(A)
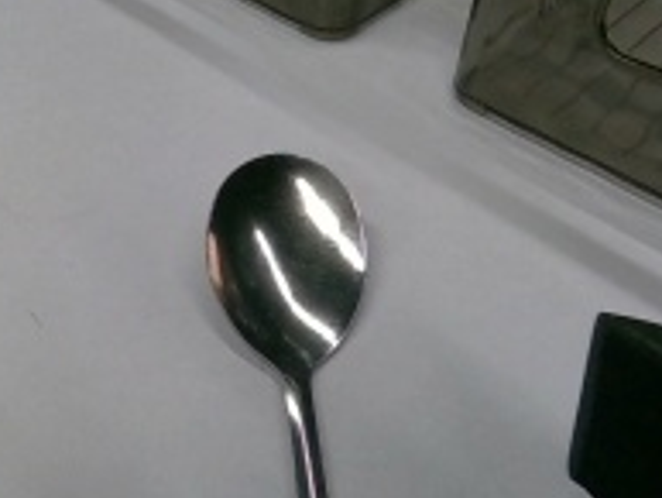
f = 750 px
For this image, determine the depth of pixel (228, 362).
15.9 cm

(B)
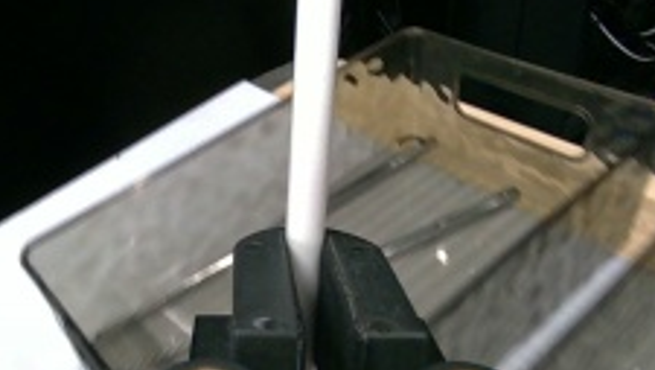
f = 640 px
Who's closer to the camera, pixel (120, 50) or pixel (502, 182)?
pixel (502, 182)

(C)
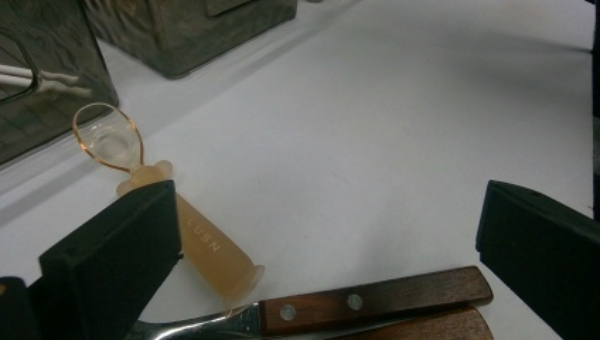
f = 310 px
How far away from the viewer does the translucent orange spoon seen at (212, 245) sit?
12.1 cm

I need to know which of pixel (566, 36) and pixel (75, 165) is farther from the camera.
pixel (566, 36)

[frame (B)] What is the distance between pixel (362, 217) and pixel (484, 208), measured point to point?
6.8 cm

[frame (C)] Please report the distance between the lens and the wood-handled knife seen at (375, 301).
12.2 cm

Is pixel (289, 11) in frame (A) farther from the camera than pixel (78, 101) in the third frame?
yes

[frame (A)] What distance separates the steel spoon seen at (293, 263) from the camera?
16.6 cm

